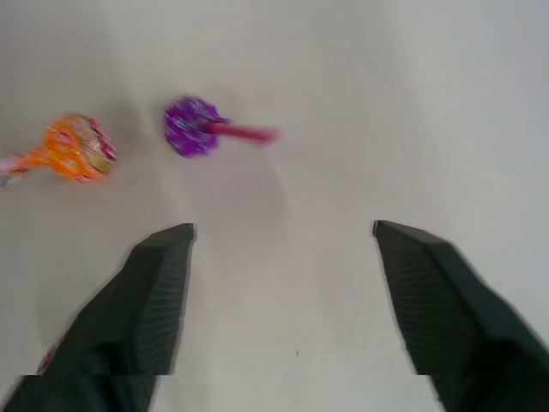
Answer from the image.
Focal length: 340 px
**is the point at 125,277 closer than 20 centimetres to the camera
(yes/no)**
yes

**Depth comparison between the point at 208,122 and the point at 440,260: which is farther? Reply in plain English.**
Of the pair the point at 208,122 and the point at 440,260, the one farther out is the point at 208,122.

**How far is the point at 527,338 from where the picture was taken? (Unit: cm) Reply in plain English.**
The camera is separated from the point at 527,338 by 5.9 centimetres.

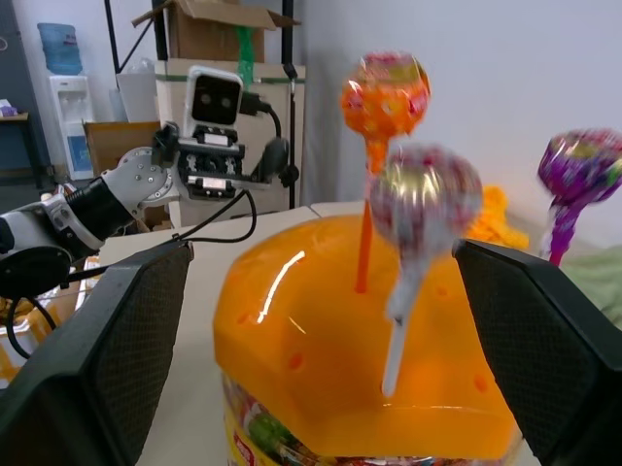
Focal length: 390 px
**is the point at 169,317 closer than 15 centimetres to the camera
(yes/no)**
yes

**How far is the point at 155,319 from where the picture was taken? (Unit: cm) Reply in plain English.**
The camera is separated from the point at 155,319 by 7.7 centimetres.

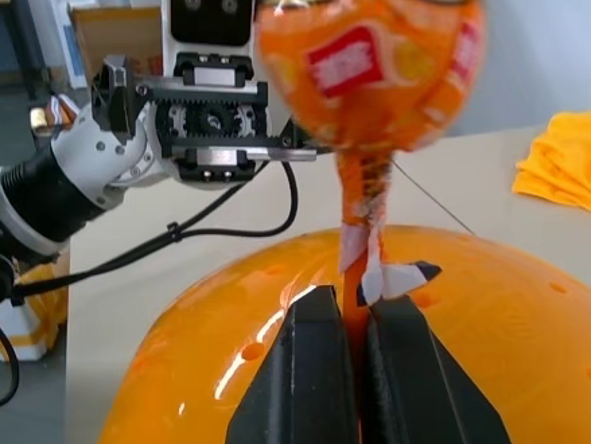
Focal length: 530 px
**is the point at 144,84 closer than 50 centimetres to the camera
(yes/no)**
yes

**How far is the point at 296,102 from where the picture was taken? (Unit: cm) Reply in plain English.**
The camera is separated from the point at 296,102 by 7.1 centimetres.

